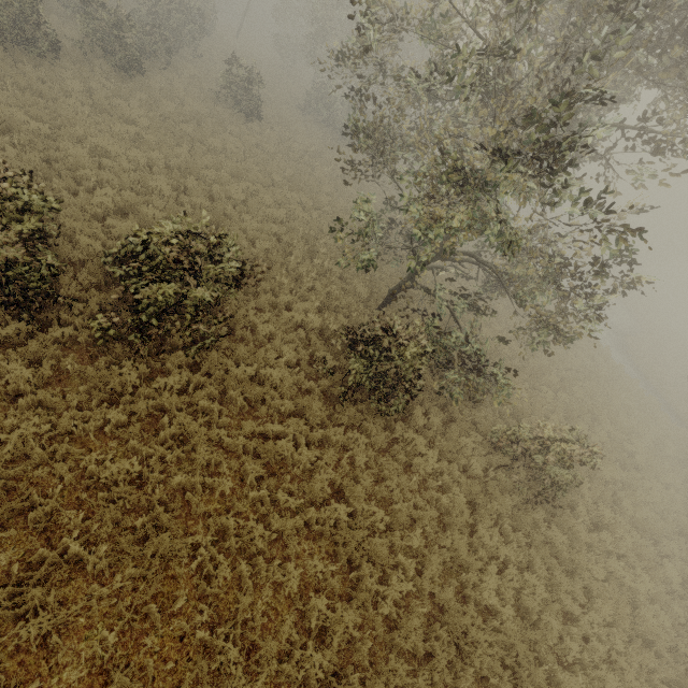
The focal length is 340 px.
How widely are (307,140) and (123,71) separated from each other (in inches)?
439

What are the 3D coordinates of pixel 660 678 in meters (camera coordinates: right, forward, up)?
(7.74, 8.41, -8.19)

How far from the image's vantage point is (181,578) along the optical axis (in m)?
5.49

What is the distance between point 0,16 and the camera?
11.8 metres

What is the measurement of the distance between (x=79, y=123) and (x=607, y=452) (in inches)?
927

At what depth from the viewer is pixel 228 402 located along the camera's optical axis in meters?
7.96

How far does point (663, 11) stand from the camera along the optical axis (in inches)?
201

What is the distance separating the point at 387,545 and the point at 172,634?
13.7 feet

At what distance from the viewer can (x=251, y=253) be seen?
39.5 feet

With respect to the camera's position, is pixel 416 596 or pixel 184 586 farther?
pixel 416 596

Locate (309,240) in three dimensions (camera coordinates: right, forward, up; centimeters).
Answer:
(-145, 1424, 429)

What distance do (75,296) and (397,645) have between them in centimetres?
958

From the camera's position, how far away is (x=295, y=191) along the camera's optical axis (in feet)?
52.2

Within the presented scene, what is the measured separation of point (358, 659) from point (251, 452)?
4.06 meters

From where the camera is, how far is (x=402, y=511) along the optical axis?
8.09 metres

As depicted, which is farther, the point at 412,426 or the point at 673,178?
the point at 673,178

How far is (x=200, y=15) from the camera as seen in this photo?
858 inches

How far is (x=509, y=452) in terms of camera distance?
10.9 meters

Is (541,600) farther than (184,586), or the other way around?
(541,600)

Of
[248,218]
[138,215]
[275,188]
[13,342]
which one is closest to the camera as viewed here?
[13,342]

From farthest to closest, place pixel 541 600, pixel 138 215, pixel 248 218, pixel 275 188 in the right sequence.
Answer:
pixel 275 188, pixel 248 218, pixel 138 215, pixel 541 600
